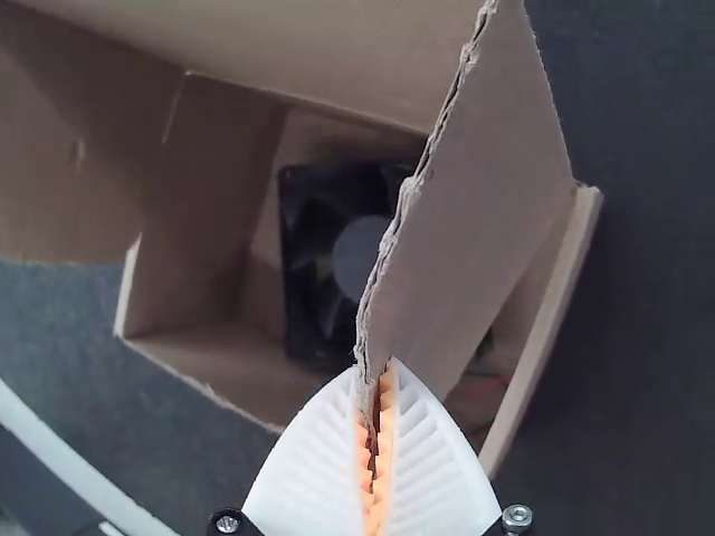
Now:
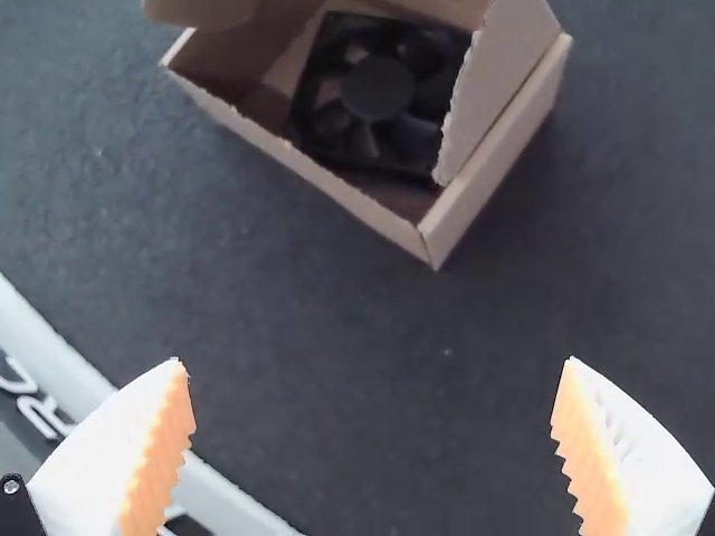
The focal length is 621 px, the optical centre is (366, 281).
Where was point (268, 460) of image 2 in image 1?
out of view
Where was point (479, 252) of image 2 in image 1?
[551, 426]
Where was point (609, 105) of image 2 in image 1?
[697, 200]
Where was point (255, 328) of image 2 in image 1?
hidden
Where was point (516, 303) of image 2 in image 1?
[596, 475]
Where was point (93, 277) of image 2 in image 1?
[156, 462]
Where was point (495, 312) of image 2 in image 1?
[573, 486]
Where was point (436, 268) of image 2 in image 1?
[502, 457]
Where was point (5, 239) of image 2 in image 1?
[61, 417]
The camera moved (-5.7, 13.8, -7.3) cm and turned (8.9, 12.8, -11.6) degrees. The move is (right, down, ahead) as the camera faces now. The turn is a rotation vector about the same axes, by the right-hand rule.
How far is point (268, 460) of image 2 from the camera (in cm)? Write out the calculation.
In image 1: out of view, so can't triangulate
Estimated depth ≈ 34.7 cm
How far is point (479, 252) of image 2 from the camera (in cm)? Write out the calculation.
In image 1: (551, 426)
Lens distortion: too large to triangulate
Estimated depth ≈ 34.4 cm
